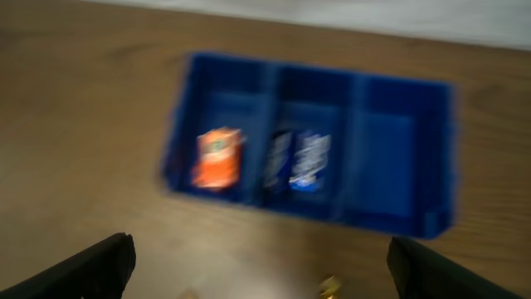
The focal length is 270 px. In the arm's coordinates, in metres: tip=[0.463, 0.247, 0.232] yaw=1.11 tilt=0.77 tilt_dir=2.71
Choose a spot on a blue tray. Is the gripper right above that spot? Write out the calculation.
Blue tray: pixel (384, 115)
Spot straight below the gripper: (270, 231)
Offset right in the image ≈ 0.151 m
Offset up in the image ≈ 0.154 m
Image right, in the arm's axes = (cos(yaw), sin(yaw)) = (cos(1.11), sin(1.11)) = (0.445, 0.896)
Image up, in the arm's axes = (-sin(yaw), cos(yaw)) = (-0.896, 0.445)
Move = offset right · image right + offset up · image up = 0.151 · (0.445, 0.896) + 0.154 · (-0.896, 0.445) = (-0.071, 0.204) m
Goal = tip + move = (0.463, 0.247) + (-0.071, 0.204) = (0.392, 0.451) m
Distance to move = √((-0.071)² + 0.204²) = 0.216 m
Lined up (within 0.02 m)? 0.216 ≥ 0.02, so no
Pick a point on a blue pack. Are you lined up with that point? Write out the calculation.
Blue pack: pixel (312, 142)
Spot straight below the gripper: (270, 231)
Offset right in the image ≈ 0.050 m
Offset up in the image ≈ 0.106 m
Image right, in the arm's axes = (cos(yaw), sin(yaw)) = (cos(1.11), sin(1.11)) = (0.445, 0.896)
Image up, in the arm's axes = (-sin(yaw), cos(yaw)) = (-0.896, 0.445)
Move = offset right · image right + offset up · image up = 0.050 · (0.445, 0.896) + 0.106 · (-0.896, 0.445) = (-0.073, 0.092) m
Goal = tip + move = (0.463, 0.247) + (-0.073, 0.092) = (0.390, 0.339) m
Distance to move = √((-0.073)² + 0.092²) = 0.117 m
Lined up (within 0.02 m)? 0.117 ≥ 0.02, so no
